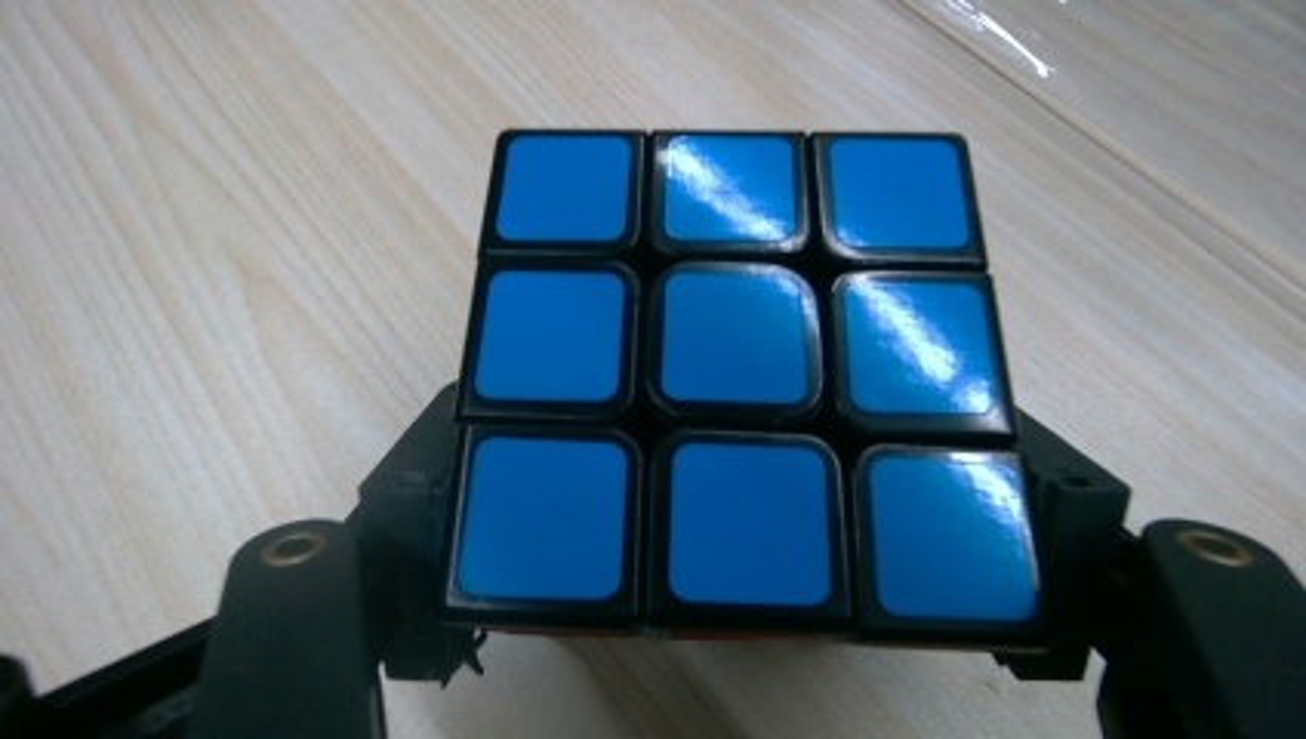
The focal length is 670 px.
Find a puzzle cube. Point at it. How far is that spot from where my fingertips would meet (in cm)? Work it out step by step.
Where the fingertips would meet: at (704, 408), depth ~ 11.2 cm
Puzzle cube: at (737, 377), depth ~ 6.7 cm
Ahead = object depth - fingertip depth = 6.7 - 11.2 = -4.5 cm
Right of the fingertips ~ 0.0 cm
Down from the fingertips ~ -0.6 cm
Straight-line distance = sqrt(ahead**2 + right**2 + down**2) = sqrt((-4.5)**2 + 0.0**2 + (-0.6)**2) = 4.5 cm
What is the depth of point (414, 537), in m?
0.069
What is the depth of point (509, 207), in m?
0.074
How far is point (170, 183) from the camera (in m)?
0.146
